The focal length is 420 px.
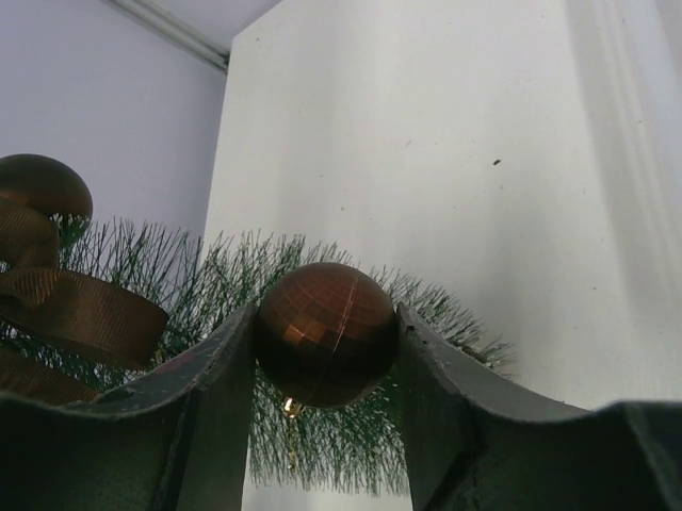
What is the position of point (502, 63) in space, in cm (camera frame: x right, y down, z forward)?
(14.0, -17.0, 36.0)

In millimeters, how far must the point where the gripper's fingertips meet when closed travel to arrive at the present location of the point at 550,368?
207

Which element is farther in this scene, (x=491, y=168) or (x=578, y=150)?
(x=491, y=168)

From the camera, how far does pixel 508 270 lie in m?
0.32

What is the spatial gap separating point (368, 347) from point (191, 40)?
774 millimetres

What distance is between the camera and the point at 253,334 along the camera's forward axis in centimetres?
12.6

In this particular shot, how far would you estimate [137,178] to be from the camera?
651 mm

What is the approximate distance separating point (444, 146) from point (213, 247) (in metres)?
0.38

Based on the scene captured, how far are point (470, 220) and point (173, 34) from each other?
0.64 metres

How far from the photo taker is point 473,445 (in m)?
0.06

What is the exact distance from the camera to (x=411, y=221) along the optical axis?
15.30 inches

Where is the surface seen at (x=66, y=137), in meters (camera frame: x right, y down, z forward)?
(-0.385, -0.170, 0.579)

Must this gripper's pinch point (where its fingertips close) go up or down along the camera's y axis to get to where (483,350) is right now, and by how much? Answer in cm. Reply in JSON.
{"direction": "down", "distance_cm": 5.0}

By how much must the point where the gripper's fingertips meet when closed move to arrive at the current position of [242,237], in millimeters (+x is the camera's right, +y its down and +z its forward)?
(-128, -49, 412)

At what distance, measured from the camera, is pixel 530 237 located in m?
0.31

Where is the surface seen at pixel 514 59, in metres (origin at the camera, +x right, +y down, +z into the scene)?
(0.148, -0.171, 0.353)

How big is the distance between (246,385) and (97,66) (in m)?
0.69

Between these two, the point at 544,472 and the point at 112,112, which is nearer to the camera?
the point at 544,472

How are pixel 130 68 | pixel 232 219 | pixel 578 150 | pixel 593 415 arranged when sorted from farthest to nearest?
pixel 130 68 → pixel 232 219 → pixel 578 150 → pixel 593 415

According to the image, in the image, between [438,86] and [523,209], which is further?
[438,86]

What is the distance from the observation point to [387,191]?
1.367ft

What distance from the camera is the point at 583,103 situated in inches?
12.07

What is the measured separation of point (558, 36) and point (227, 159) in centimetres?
47.4

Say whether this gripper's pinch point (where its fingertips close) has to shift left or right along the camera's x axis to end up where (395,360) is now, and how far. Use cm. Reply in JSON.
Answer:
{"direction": "right", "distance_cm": 2.1}

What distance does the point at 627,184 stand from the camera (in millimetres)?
276

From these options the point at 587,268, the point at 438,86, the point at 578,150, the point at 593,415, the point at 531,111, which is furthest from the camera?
the point at 438,86

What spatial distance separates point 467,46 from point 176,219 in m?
0.51
